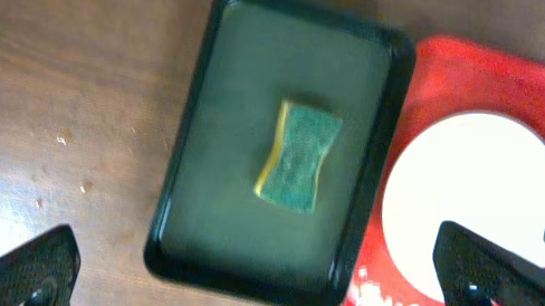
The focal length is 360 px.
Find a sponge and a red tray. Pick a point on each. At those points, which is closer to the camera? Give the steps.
Sponge: pixel (308, 126), depth ≈ 33.3 cm
Red tray: pixel (470, 78), depth ≈ 37.0 cm
Comparison: 33.3 < 37.0
Answer: sponge
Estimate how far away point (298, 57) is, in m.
0.35
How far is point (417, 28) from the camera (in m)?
0.37
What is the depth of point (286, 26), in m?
0.35
